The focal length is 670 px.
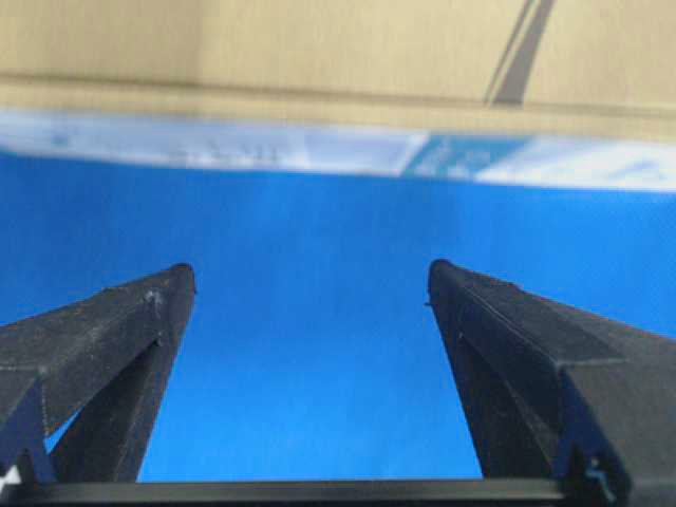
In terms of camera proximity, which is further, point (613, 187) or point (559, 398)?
point (613, 187)

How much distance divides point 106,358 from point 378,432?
0.324 feet

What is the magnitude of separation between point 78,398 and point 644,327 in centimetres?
15.4

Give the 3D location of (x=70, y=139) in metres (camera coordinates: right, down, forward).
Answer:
(-0.063, -0.027, 0.165)

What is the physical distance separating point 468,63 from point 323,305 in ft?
0.290

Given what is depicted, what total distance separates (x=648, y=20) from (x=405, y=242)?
8.7 cm

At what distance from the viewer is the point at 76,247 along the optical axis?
193 mm

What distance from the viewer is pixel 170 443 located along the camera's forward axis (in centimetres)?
19.2

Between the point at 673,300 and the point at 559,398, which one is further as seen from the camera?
the point at 673,300

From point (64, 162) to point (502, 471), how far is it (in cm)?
14.4

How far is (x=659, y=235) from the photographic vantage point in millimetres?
190

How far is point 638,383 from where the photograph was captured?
0.294 feet

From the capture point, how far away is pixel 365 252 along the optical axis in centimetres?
19.1

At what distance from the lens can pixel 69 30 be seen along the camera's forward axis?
0.129 m

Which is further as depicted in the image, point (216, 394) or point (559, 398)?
point (216, 394)

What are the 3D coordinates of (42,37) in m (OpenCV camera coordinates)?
(-0.054, -0.041, 0.128)

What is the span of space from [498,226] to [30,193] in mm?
134

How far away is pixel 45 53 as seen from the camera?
12.8cm

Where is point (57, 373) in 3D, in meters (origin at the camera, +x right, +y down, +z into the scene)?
(-0.039, 0.018, 0.097)

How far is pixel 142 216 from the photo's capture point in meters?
0.192

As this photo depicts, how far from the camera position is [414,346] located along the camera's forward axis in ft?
0.626
